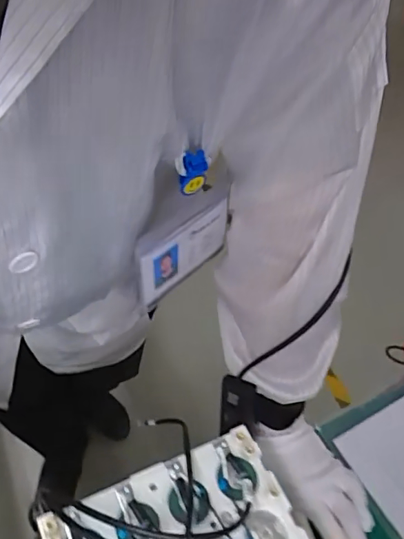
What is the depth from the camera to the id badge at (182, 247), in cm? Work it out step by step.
Opposite edges: (140, 284), (227, 210)
Real size parallel to the image plane ≈ 8.7 cm
Size in the image = √((227 - 140)² + (284 - 210)²) = 114 px
Focal length ≈ 490 px
Distance from the camera = focal length · real size / size in the image = 490 · 8.7 / 114 = 37.4 cm
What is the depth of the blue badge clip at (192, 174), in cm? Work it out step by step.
Opposite edges: (191, 149), (191, 195)
Real size parallel to the image plane ≈ 3.0 cm
Size in the image = 195 - 149 = 46 px
Distance from the camera = focal length · real size / size in the image = 490 · 3.0 / 46 = 32.0 cm
